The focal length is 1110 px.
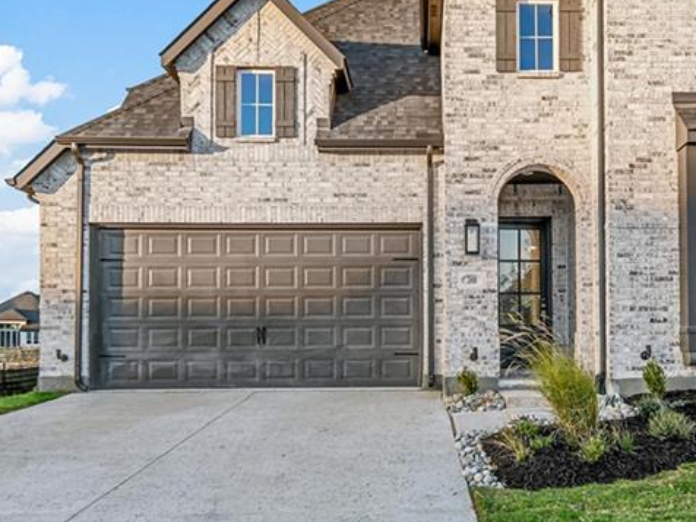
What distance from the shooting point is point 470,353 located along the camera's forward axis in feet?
49.6

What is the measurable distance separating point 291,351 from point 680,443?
7.61 meters

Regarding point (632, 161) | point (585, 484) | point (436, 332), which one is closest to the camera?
point (585, 484)

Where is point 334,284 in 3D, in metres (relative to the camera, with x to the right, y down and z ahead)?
(-0.19, 0.34, 16.70)

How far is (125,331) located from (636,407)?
7965mm

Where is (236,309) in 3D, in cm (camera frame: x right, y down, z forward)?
(-162, 70, 1682)

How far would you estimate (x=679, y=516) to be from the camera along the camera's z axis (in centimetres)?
757

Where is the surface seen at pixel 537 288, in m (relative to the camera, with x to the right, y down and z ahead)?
(2.94, 0.44, 17.19)

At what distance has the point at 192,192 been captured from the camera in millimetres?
16745

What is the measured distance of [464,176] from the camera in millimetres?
15022

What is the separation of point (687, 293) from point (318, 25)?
29.2 ft

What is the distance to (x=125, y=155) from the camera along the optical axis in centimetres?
1687

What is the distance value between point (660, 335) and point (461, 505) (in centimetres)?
594

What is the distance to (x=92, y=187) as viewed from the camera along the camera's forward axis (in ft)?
55.5

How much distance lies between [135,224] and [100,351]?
193 cm

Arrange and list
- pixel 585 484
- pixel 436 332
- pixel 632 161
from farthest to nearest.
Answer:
pixel 436 332 → pixel 632 161 → pixel 585 484

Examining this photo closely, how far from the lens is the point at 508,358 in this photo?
16.5 meters

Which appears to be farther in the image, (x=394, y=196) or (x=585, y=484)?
(x=394, y=196)

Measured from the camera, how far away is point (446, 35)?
15.2 meters

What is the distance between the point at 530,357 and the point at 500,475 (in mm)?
2178

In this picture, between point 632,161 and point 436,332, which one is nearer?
point 632,161

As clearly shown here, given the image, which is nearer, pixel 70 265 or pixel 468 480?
pixel 468 480

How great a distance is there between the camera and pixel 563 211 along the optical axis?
1674 centimetres
